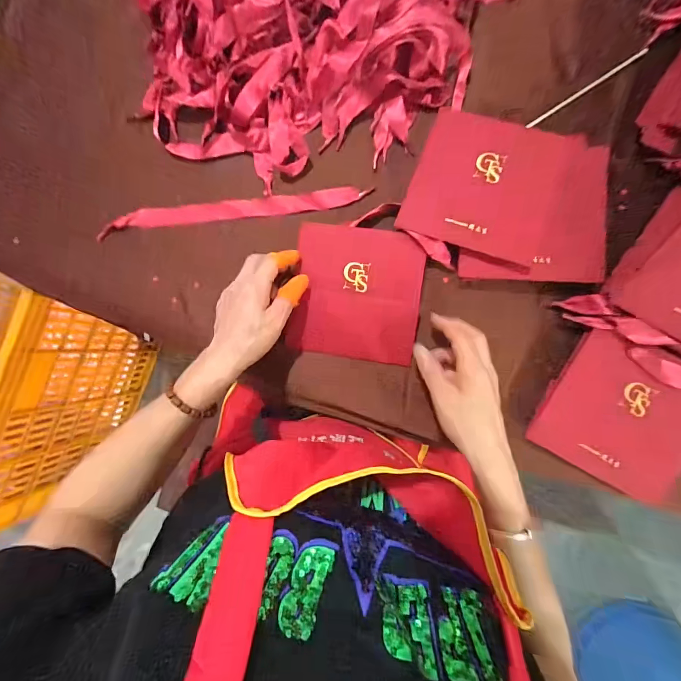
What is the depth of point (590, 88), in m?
0.370
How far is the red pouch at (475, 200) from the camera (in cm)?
36.2
